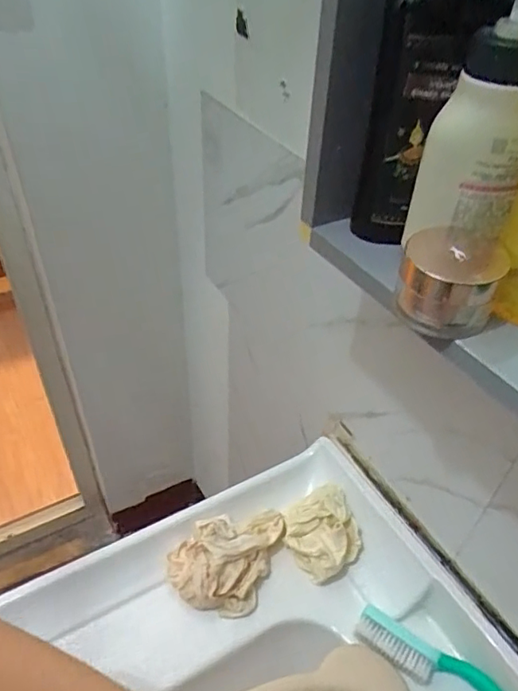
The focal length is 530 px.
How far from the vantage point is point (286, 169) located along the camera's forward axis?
622 mm

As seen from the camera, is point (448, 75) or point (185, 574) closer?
point (448, 75)

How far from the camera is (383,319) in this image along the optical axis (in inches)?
21.11

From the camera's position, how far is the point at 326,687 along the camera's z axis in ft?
1.601

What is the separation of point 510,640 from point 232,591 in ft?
0.919

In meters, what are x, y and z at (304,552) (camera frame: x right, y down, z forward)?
(0.051, 0.233, 0.585)

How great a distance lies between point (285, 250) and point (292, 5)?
316 millimetres

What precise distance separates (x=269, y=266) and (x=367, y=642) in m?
0.514

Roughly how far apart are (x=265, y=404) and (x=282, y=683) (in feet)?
2.039

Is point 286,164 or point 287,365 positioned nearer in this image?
point 286,164

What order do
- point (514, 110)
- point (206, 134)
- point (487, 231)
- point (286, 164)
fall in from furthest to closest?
point (206, 134), point (286, 164), point (487, 231), point (514, 110)

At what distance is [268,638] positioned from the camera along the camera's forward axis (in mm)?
555

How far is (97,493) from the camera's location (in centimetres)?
143.4

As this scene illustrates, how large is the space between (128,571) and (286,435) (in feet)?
1.809

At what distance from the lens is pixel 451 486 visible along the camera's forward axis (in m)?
0.524

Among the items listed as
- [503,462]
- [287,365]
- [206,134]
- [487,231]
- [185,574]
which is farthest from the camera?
[287,365]

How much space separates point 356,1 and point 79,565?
1.851 ft

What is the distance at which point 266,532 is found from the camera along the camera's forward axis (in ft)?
1.963

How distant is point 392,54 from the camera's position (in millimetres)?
339

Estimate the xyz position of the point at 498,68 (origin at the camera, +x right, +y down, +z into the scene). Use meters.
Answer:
(0.136, -0.156, 0.301)

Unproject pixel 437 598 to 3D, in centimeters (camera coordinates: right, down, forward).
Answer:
(18.9, 26.8, 54.9)

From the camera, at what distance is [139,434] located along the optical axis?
138.7 cm

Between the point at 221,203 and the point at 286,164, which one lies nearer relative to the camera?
the point at 286,164
